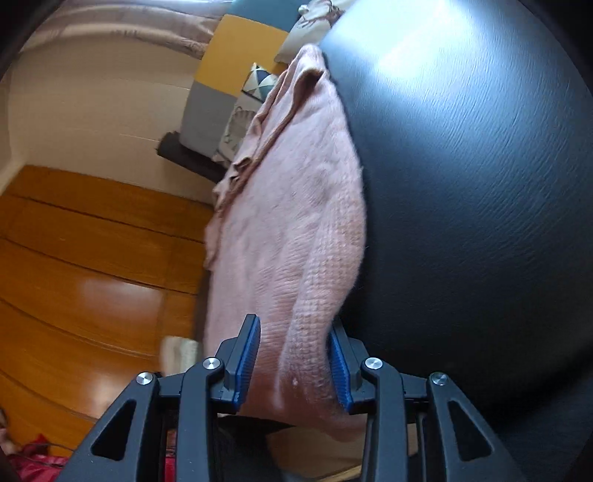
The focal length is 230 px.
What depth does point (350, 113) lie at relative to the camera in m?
0.169

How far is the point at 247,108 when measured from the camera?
2.484 feet

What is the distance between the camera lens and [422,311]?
8.6 cm

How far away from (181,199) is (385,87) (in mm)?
1664

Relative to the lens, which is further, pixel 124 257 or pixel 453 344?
pixel 124 257

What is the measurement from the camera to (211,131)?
0.941 metres

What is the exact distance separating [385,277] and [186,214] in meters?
1.591

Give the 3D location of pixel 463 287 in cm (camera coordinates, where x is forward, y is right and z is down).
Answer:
(7.1, 6.8, 1.1)

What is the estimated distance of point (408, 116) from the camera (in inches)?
4.27

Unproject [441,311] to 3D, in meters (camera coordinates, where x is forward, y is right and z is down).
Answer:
(0.078, 0.062, 0.021)

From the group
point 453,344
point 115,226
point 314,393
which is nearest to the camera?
point 453,344

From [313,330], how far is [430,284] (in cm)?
5.8

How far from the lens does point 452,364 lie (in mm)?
66

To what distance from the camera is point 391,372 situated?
69 millimetres

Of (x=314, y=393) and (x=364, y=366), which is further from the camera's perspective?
(x=314, y=393)

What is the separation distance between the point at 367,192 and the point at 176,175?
158.1cm

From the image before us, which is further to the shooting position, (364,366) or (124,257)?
(124,257)

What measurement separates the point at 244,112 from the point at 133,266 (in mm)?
985

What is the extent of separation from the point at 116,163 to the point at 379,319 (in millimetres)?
1792

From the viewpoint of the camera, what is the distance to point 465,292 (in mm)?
69

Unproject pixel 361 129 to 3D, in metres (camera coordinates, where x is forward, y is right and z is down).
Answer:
(0.150, 0.054, -0.100)

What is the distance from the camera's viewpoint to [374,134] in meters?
0.136

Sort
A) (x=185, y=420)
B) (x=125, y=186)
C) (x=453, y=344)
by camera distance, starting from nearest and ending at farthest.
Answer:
(x=185, y=420) → (x=453, y=344) → (x=125, y=186)
